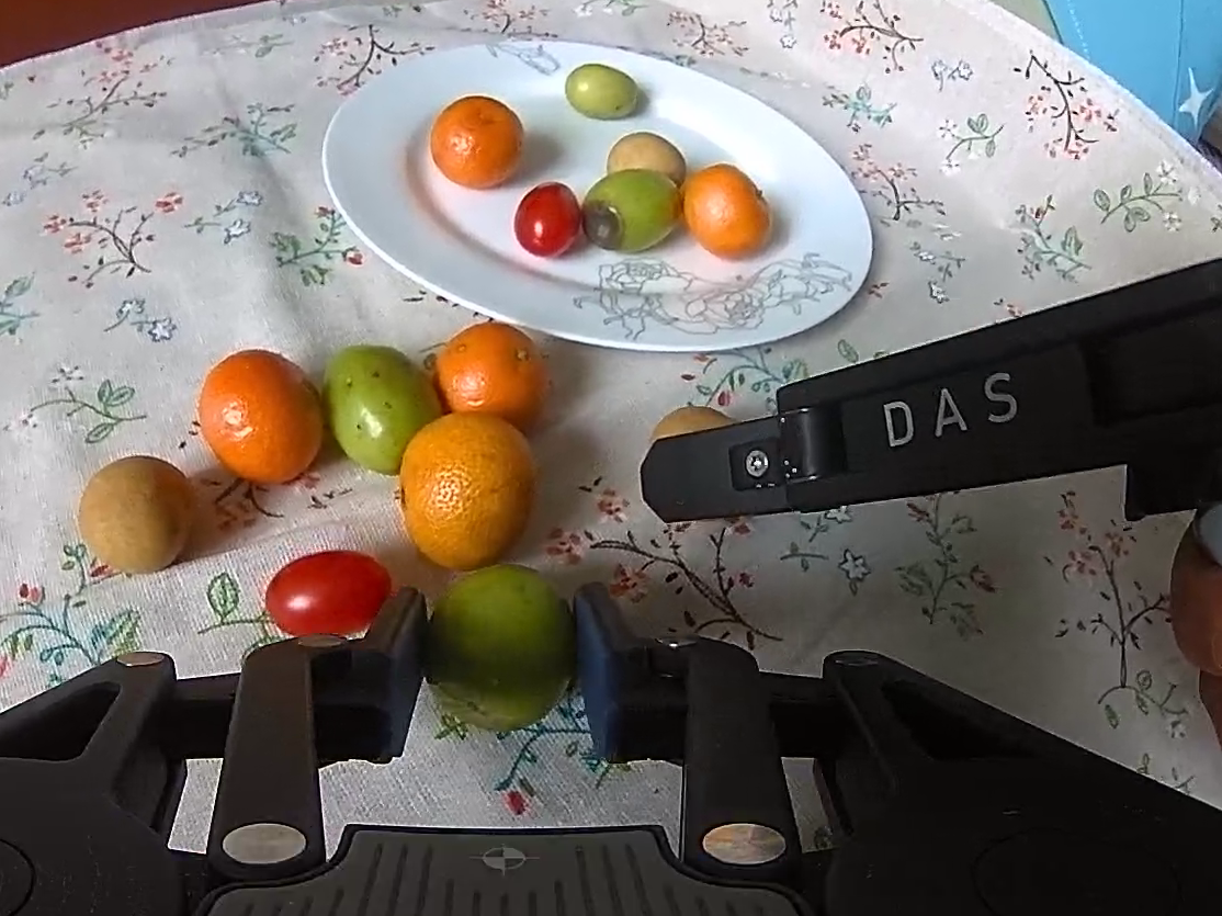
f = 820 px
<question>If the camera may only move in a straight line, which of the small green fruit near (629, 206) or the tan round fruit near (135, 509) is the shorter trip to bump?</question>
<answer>the tan round fruit</answer>
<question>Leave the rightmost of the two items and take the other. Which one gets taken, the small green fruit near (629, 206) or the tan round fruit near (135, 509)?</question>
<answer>the tan round fruit</answer>
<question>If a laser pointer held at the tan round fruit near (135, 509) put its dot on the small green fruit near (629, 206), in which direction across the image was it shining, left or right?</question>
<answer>right</answer>
